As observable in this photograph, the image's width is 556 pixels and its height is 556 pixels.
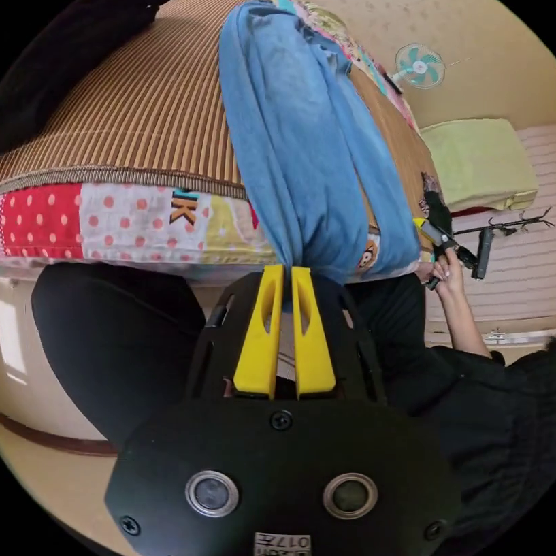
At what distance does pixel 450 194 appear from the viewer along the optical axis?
134.8cm

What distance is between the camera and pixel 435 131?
1.277 m

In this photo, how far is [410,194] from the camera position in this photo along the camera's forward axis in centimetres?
56.2

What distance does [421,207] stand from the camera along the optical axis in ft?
2.022

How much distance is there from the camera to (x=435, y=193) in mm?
696

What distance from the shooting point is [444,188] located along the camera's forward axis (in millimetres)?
1377
